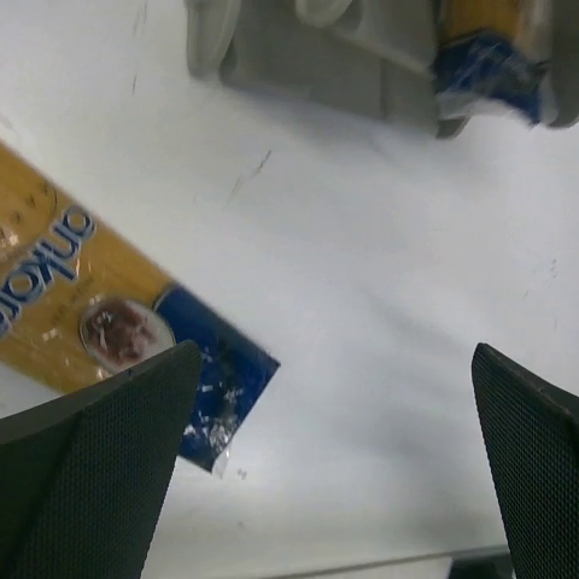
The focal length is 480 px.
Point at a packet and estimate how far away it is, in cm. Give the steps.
Position in the image: (69, 306)
Endpoints: (26, 373), (127, 244)
Span in the image = √((127 − 26)² + (373 − 244)²) = 164 px
True span ≈ 8.0 cm
Distance = focal length × true span ÷ span in the image = 480 × 8.0 ÷ 164 = 23.4 cm
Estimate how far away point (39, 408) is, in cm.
9.0
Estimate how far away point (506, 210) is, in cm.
55.8
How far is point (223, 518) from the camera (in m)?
0.341
